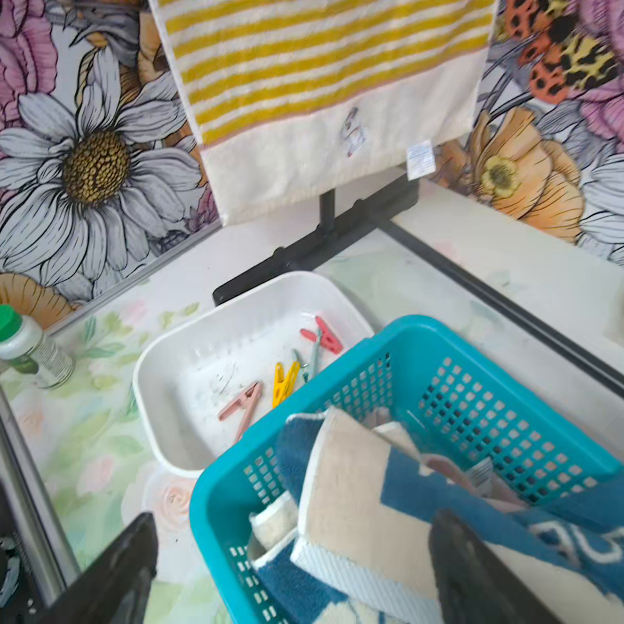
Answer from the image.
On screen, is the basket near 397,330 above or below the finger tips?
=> above
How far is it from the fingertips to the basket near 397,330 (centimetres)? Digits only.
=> 25.1
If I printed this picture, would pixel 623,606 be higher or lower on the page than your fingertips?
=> lower
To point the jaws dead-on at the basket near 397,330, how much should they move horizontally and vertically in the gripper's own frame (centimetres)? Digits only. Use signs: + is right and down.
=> 9.4, 6.0
